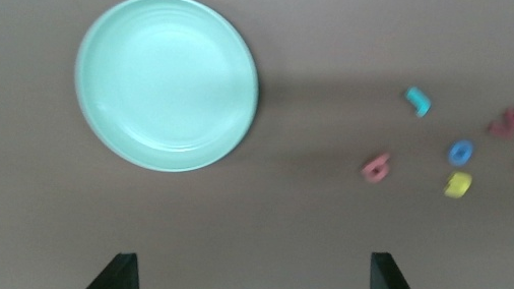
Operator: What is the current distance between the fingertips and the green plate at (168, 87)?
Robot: 0.32 m
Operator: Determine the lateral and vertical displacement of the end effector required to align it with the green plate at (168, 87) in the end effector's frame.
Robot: left by 0.12 m; up by 0.07 m
